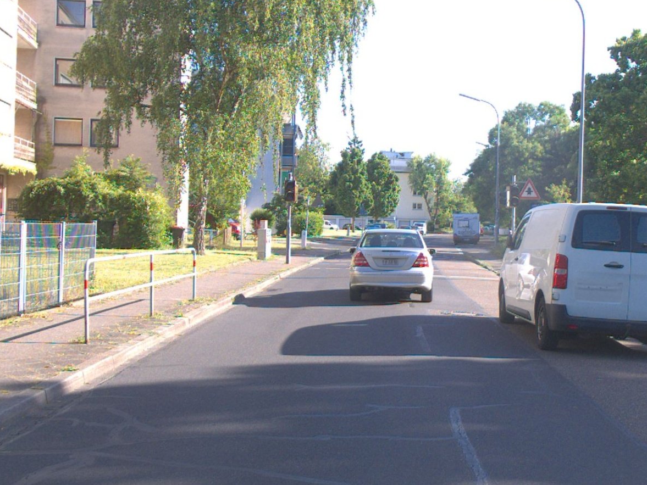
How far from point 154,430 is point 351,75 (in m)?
24.9

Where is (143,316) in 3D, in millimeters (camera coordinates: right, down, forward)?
(-2738, 1075, 13882)

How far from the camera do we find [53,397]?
26.4ft

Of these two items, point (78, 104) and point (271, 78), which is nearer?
point (271, 78)

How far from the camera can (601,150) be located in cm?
4825

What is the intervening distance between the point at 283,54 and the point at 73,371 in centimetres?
2068

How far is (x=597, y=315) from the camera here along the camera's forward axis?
1087 cm

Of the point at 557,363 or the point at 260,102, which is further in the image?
the point at 260,102

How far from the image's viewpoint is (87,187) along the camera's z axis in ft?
120

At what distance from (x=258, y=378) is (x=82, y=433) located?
2539 millimetres

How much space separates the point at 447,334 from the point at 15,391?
21.0ft

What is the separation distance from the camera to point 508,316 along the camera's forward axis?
14.5 metres

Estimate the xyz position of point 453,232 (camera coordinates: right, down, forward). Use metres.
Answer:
(11.13, -0.83, 75.18)

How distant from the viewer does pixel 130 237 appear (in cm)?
3717

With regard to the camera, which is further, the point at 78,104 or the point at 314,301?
the point at 78,104

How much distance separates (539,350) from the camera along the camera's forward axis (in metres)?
11.2

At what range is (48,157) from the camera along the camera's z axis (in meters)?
44.3

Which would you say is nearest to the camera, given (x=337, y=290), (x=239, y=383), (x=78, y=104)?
(x=239, y=383)

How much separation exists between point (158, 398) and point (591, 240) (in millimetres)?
5700

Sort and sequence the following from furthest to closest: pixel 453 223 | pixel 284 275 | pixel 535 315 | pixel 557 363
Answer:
pixel 453 223 → pixel 284 275 → pixel 535 315 → pixel 557 363

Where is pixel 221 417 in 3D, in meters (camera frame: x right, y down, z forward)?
(-0.81, 1.34, 7.22)

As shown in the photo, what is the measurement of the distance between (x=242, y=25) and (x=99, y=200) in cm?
1233

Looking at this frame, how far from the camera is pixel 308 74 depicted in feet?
110
